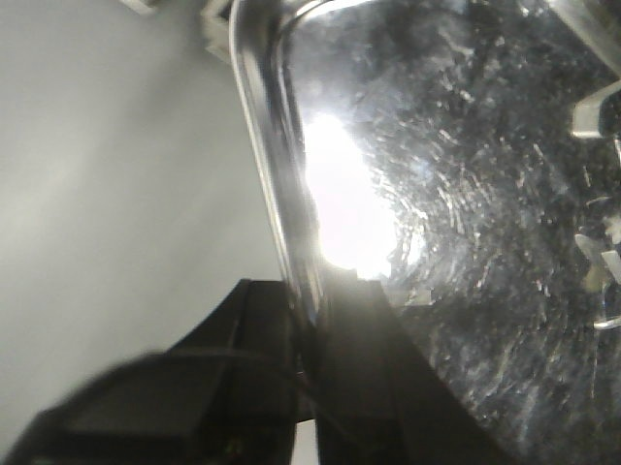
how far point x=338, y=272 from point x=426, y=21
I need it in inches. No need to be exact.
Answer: 3 in
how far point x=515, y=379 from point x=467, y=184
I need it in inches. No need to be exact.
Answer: 3 in
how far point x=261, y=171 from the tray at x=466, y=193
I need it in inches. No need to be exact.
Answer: 3 in
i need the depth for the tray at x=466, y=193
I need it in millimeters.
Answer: 163 mm
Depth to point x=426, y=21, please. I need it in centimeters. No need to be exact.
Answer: 15 cm
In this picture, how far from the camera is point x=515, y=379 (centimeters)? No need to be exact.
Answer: 17 cm
